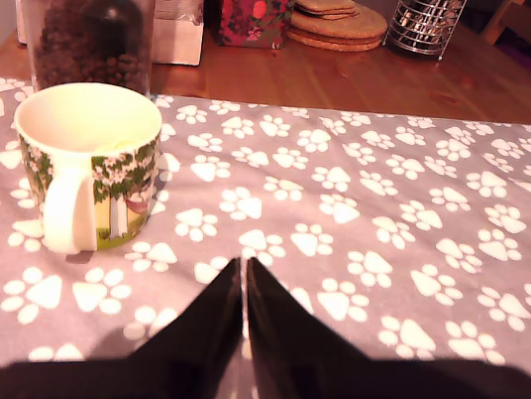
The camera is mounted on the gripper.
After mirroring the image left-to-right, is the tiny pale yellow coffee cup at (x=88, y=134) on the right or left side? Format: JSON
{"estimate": "right"}
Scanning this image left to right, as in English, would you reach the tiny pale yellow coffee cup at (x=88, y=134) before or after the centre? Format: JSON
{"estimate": "before"}
